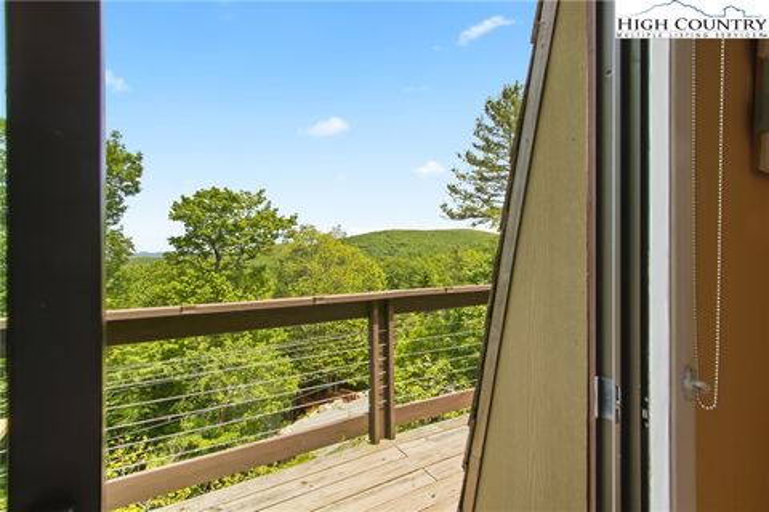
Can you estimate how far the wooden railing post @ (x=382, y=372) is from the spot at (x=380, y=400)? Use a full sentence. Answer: The real-world distance between the spot at (x=380, y=400) and the wooden railing post @ (x=382, y=372) is approximately 0.6 feet.
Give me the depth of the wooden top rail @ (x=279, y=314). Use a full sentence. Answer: The wooden top rail @ (x=279, y=314) is at a depth of 10.8 feet.
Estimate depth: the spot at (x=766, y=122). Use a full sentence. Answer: From the lens, the spot at (x=766, y=122) is about 5.8 feet away.
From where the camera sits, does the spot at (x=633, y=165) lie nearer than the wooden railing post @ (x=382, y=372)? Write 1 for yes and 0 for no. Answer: 1
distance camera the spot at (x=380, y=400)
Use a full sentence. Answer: From where the picture was taken, the spot at (x=380, y=400) is about 12.3 feet away.
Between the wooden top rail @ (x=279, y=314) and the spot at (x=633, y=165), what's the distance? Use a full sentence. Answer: The estimated distance from the spot at (x=633, y=165) to the wooden top rail @ (x=279, y=314) is 7.5 feet.
